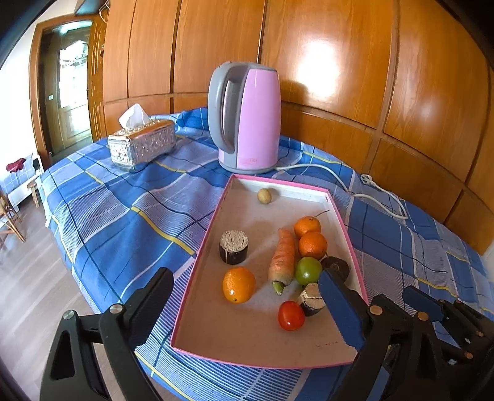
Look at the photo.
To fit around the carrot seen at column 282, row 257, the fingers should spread 3 centimetres.
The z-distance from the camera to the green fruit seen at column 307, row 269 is 19 centimetres.
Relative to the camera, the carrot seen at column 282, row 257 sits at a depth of 20 centimetres.
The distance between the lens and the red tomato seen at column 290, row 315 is 15 centimetres.
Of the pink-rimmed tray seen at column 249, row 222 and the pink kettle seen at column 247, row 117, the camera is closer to the pink-rimmed tray.
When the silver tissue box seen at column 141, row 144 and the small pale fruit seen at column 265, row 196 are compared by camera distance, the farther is the silver tissue box.
